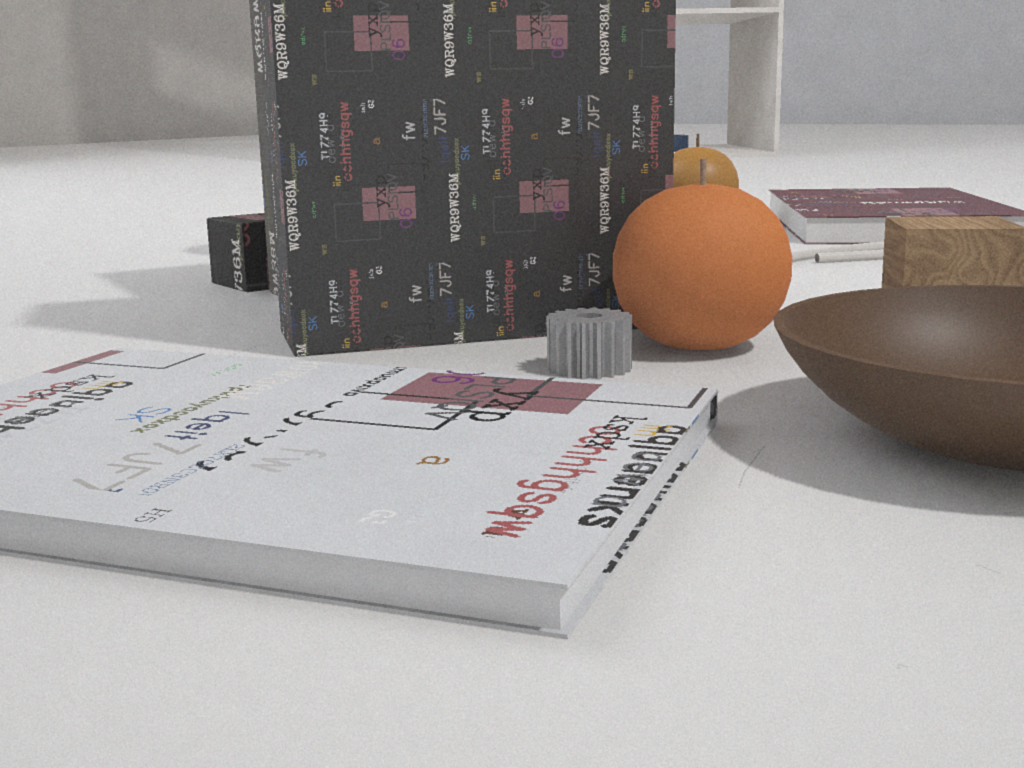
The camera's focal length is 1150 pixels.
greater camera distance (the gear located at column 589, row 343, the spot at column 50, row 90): the spot at column 50, row 90
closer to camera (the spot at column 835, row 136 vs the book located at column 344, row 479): the book located at column 344, row 479
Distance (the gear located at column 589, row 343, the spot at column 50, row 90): 278.9 cm
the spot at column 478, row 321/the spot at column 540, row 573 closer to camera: the spot at column 540, row 573
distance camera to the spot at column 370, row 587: 24.1 cm
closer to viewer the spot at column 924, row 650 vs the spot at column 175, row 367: the spot at column 924, row 650
